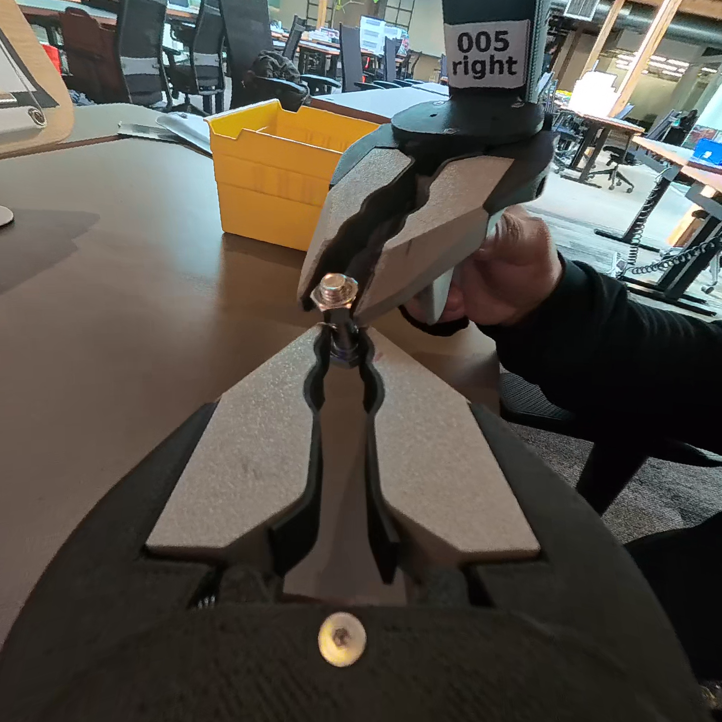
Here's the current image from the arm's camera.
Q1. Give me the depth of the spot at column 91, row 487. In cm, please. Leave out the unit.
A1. 17.7

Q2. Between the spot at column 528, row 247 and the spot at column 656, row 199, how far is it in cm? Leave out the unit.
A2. 396.1

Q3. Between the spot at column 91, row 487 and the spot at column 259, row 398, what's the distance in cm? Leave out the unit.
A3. 13.8

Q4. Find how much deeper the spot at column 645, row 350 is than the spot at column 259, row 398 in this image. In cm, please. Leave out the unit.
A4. 20.9

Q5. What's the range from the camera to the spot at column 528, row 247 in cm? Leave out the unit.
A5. 22.2

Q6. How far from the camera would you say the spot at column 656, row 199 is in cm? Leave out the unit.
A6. 323.8

